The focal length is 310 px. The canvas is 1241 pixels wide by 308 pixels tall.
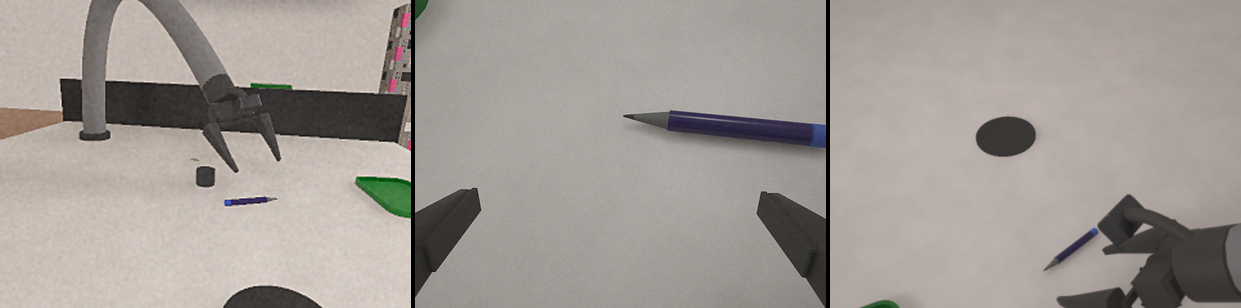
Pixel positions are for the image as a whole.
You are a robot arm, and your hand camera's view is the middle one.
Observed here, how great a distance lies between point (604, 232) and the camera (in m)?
0.145

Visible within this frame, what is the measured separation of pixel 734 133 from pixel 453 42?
18.9cm

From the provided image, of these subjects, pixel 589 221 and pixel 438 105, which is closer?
pixel 589 221

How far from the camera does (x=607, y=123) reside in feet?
0.557

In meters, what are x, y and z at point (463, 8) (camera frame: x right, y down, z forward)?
(-0.113, -0.105, 0.224)

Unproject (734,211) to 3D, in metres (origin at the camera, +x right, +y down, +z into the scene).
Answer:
(0.052, 0.026, 0.143)

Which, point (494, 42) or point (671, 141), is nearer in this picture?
point (671, 141)

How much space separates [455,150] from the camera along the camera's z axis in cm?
17.4

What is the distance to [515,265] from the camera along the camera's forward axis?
14.4 cm

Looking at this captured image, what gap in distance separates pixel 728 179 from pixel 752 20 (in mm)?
104

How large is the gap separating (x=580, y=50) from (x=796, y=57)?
0.123 metres

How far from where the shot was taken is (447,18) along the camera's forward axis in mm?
222

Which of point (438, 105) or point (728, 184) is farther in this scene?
point (438, 105)

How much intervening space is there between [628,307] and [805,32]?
17.5 cm

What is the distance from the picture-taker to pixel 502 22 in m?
0.213

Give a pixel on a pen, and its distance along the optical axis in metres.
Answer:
(741, 127), 0.149 metres

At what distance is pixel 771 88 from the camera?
0.167m

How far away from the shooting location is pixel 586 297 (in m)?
0.135
